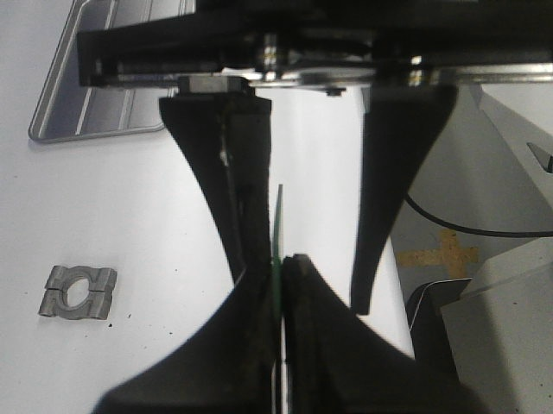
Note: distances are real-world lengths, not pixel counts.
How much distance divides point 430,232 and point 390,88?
41.23 inches

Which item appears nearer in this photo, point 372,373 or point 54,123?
point 372,373

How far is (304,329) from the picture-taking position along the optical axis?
0.09 m

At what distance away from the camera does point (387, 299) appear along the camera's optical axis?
301 millimetres

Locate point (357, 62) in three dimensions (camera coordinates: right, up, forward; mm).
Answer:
(23, 36, 123)

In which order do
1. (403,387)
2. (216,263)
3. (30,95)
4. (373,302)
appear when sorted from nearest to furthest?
(403,387), (373,302), (216,263), (30,95)

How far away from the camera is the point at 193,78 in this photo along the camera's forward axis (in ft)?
0.39

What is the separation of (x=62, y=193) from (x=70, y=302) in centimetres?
10.8

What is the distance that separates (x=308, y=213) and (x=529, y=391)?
0.46 metres

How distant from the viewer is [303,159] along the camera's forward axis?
1.219 ft

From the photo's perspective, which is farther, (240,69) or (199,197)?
(199,197)

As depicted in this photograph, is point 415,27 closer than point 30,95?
Yes

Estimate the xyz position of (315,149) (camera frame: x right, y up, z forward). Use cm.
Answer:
(3.4, 3.4, 37.5)

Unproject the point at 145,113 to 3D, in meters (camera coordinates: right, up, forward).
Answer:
(-0.132, 0.074, 0.425)

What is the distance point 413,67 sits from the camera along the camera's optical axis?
105 millimetres

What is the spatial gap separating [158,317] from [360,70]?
10.27 inches

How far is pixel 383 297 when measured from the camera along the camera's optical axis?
30.2 centimetres

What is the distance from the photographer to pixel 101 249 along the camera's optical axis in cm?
35.5

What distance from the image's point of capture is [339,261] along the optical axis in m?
0.32

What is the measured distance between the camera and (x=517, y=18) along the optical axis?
4.25 inches

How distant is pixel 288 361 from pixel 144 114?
37.4 cm

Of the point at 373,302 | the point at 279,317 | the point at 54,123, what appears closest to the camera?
the point at 279,317
